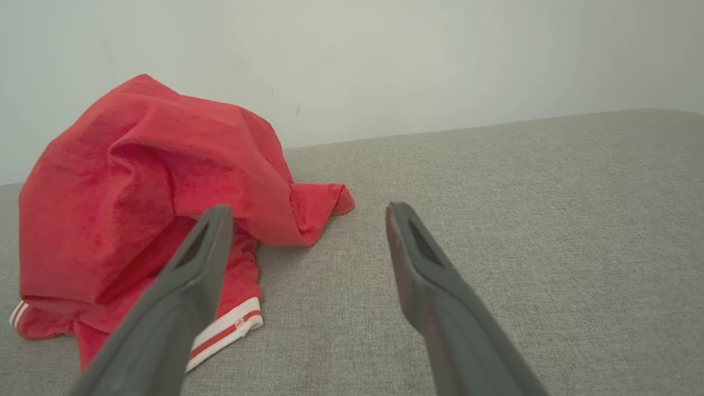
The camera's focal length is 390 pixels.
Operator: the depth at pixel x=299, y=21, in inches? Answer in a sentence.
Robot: Pixel x=299, y=21 is at a depth of 21.7 inches.
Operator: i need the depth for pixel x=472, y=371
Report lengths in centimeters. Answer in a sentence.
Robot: Measured from the camera, pixel x=472, y=371 is 6.5 centimeters away.
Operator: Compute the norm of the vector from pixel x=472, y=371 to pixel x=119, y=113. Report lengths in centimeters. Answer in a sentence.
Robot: Taking depth into account, pixel x=472, y=371 and pixel x=119, y=113 are 20.4 centimeters apart.
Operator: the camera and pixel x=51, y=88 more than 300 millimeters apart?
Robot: yep
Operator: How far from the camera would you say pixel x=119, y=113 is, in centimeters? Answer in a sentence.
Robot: Looking through the camera, pixel x=119, y=113 is about 19.4 centimeters away.
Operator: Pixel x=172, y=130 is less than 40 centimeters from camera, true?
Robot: yep
